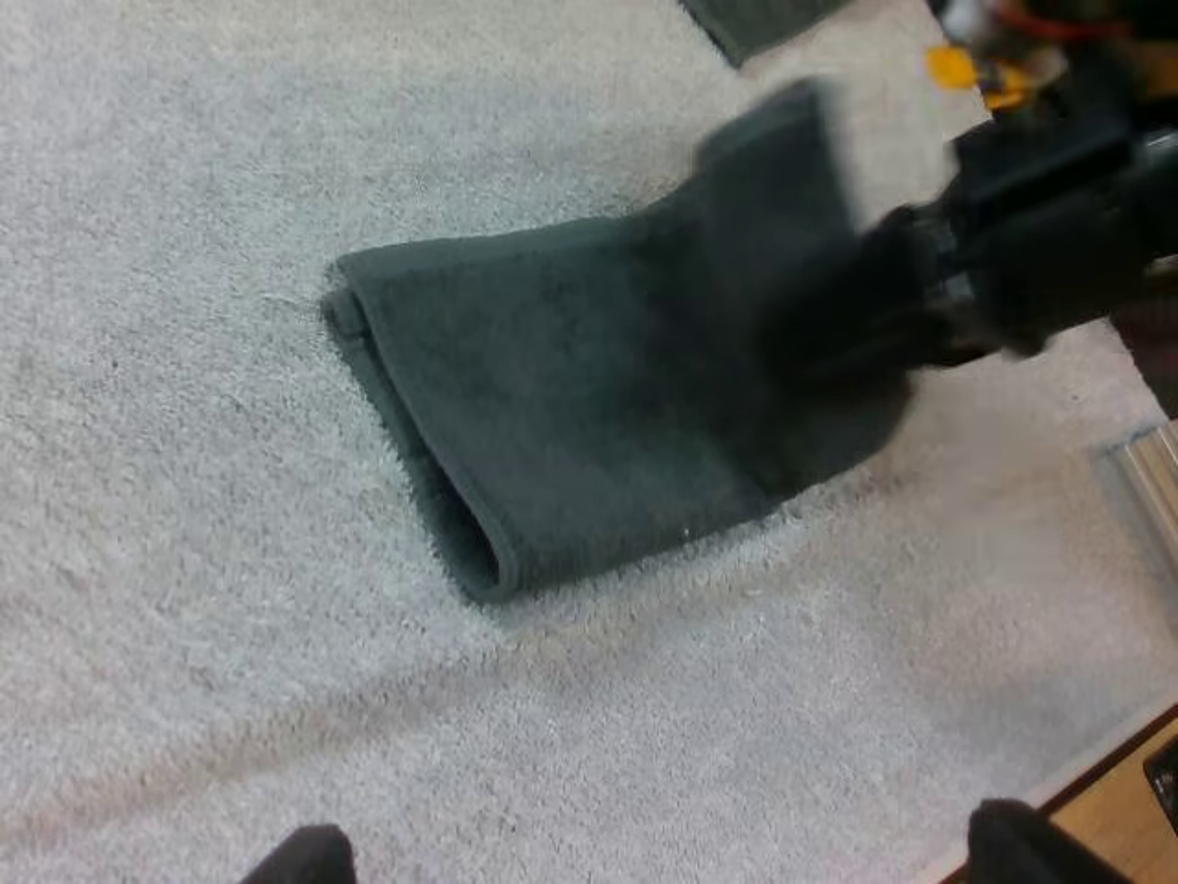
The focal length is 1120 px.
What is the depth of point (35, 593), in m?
0.303
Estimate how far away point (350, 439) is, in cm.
36.6
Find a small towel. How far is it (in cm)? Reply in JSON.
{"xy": [582, 404], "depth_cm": 41.3}
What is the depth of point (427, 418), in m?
0.378
